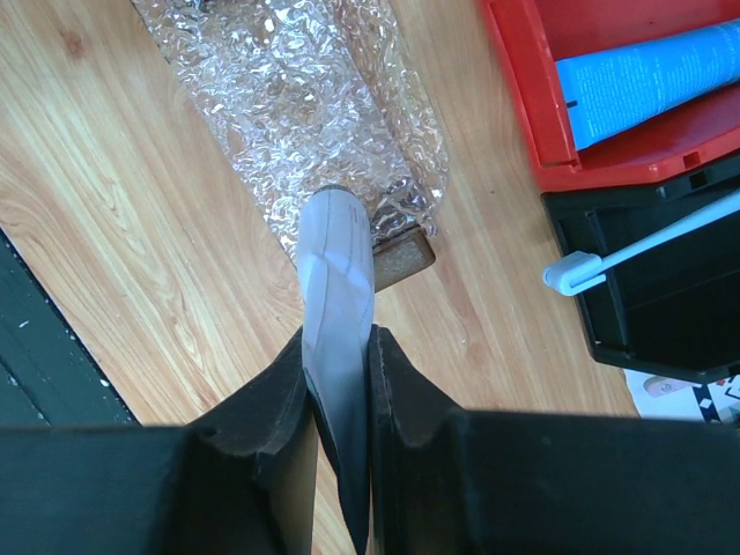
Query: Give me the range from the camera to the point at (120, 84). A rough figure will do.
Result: Around 29 centimeters.
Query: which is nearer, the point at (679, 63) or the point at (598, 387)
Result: The point at (679, 63).
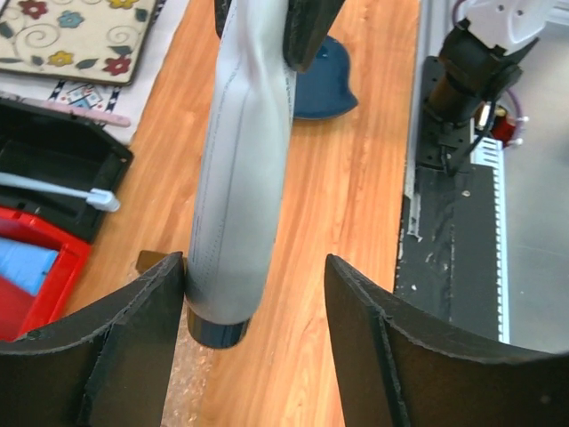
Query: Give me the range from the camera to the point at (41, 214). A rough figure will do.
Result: Around 35 centimeters.
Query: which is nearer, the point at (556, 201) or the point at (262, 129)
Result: The point at (262, 129).
